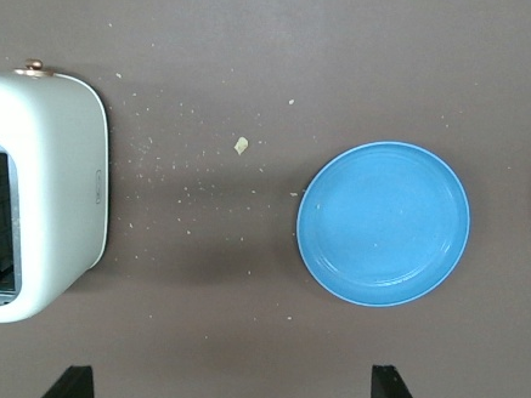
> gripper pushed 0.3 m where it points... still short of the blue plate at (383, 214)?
Yes.
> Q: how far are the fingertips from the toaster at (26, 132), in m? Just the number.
0.312
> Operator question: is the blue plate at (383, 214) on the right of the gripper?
Yes.
